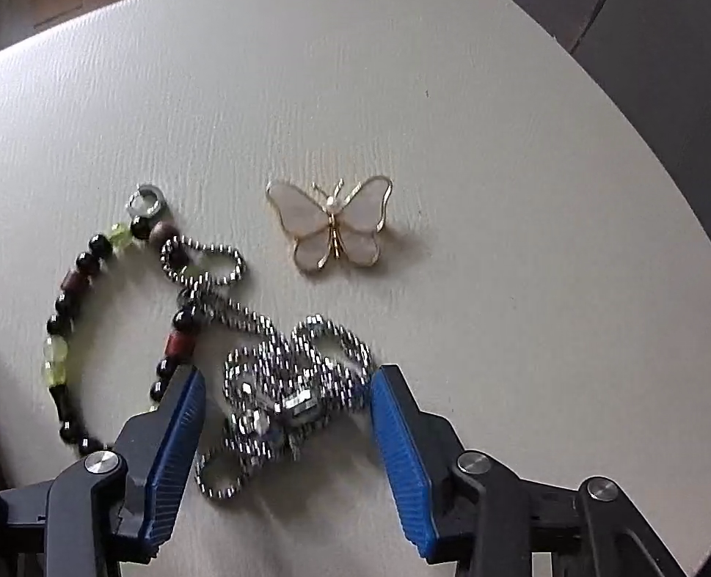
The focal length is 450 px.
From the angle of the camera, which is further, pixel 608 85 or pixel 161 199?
pixel 608 85

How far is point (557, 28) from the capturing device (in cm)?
50.8

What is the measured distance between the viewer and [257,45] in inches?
6.56

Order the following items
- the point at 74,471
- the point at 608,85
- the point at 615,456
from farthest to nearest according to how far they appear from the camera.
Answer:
the point at 608,85
the point at 615,456
the point at 74,471

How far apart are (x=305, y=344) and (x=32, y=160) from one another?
122 mm

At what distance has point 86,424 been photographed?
10.8cm

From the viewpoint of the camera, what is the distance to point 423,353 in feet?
0.44

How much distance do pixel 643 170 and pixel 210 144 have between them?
194 mm

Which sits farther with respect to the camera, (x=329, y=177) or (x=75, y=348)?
(x=329, y=177)

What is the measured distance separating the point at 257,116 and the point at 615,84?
54.2cm

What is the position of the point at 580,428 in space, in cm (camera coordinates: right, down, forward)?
(7.7, 4.8, 13.5)

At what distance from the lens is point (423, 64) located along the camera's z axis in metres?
0.18

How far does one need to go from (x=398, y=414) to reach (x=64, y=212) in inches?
4.85

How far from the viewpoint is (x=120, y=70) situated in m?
0.15

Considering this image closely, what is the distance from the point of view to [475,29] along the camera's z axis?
0.19 metres

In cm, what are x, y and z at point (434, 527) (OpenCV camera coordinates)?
(1.5, 4.2, 7.1)

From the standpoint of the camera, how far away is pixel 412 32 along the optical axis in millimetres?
184
